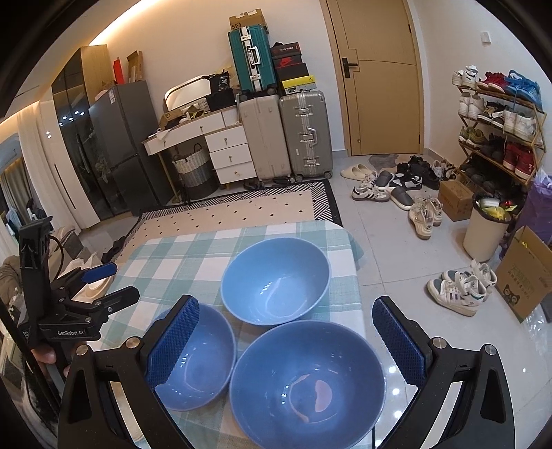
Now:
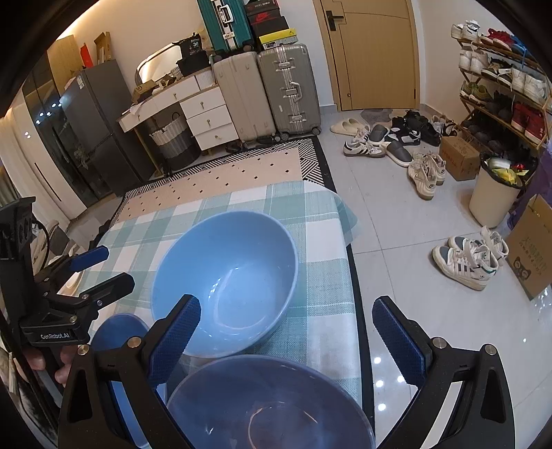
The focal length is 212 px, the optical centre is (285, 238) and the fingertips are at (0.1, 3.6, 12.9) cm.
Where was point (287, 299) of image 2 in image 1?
[318, 299]
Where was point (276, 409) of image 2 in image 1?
[307, 378]
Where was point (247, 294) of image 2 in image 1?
[276, 302]
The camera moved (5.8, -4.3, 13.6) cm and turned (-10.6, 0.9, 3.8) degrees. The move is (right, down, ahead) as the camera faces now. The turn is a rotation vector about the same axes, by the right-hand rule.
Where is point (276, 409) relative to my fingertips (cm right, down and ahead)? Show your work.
Match in image 1: (307, 378)
Lens distortion: too large to triangulate
Estimated depth: about 18.2 cm
Right of the camera: about -1.0 cm
Down from the camera: about 19.2 cm
Offset = (right, down, depth) - fingertips = (-1.0, 19.2, 18.2) - (0.1, 3.6, 12.9) = (-1.1, 15.6, 5.3) cm
Would the fingertips close on that exact spot? no
